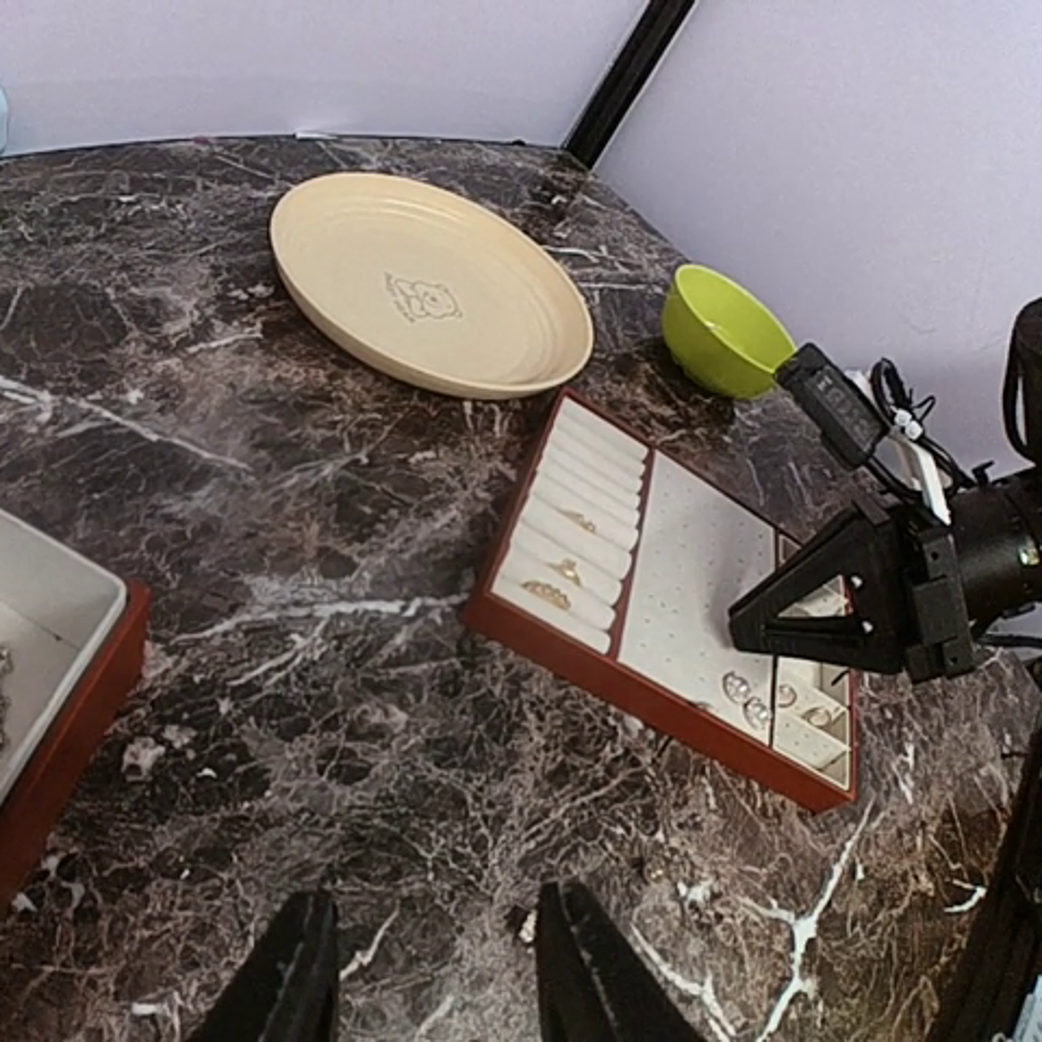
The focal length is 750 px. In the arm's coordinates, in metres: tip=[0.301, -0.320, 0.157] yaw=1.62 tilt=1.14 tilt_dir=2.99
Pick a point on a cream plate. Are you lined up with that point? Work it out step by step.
Cream plate: at (424, 283)
Going straight down, the gripper lands at: (257, 977)
Error right in the image ≈ 0.053 m
Error up in the image ≈ 0.371 m
Image right, in the arm's axes = (cos(yaw), sin(yaw)) = (cos(1.62), sin(1.62)) = (-0.049, 0.999)
Image up, in the arm's axes = (-sin(yaw), cos(yaw)) = (-0.999, -0.049)
Move = error right × image right + error up × image up = 0.053 × (-0.049, 0.999) + 0.371 × (-0.999, -0.049) = (-0.373, 0.035) m
Goal = tip + move = (0.301, -0.320) + (-0.373, 0.035) = (-0.072, -0.285) m
Length of the move = √((-0.373)² + 0.035²) = 0.375 m
Lined up (within 0.02 m)? 0.375 ≥ 0.02, so no
